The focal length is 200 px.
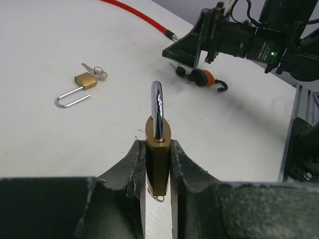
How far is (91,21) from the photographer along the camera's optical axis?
485mm

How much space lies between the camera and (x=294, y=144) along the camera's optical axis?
0.406 meters

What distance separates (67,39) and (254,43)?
0.371 m

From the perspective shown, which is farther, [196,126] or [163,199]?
[196,126]

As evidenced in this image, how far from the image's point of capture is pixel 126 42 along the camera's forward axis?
1.557 feet

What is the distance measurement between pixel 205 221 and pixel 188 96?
0.377 metres

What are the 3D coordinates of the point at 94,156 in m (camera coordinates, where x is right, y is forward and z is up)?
(-0.090, 0.268, -0.048)

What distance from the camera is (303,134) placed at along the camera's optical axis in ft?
1.327

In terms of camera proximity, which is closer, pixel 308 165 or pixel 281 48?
pixel 281 48

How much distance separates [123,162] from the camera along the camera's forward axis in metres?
0.097

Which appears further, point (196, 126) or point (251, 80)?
point (251, 80)

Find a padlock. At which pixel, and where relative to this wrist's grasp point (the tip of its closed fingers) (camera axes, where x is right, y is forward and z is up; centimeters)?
[158,164], offset (-0.1, -2.6, -0.9)

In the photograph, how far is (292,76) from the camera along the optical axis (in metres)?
0.325

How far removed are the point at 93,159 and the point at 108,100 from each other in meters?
0.115

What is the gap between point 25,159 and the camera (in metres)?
0.239

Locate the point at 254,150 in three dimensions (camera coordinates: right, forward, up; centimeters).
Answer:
(18.0, 37.0, -5.6)

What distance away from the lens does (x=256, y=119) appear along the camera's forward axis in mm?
433

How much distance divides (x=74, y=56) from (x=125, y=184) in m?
0.387
